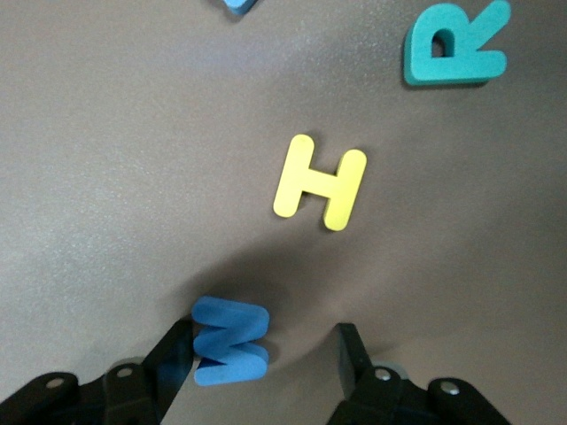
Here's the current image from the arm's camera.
So how far away from us is the small blue zigzag letter at (228, 343) in this picture? Round it.
~0.14 m
What is the depth value of the surface at (432, 354)? Round it.
~0.15 m
Q: distance between the small blue zigzag letter at (228, 343) and the surface at (344, 216)? Round it.
~0.07 m
Give the 3D distance separating the surface at (504, 397) and the surface at (536, 308). Round it.
~0.04 m
Give me the range from the camera to the surface at (344, 216). Round it.
~0.13 m
Is the surface at (400, 47) more distant from the camera than 0.27 m?
no
If I'm looking through this camera, how far away is the surface at (205, 287)? Round it.
~0.14 m
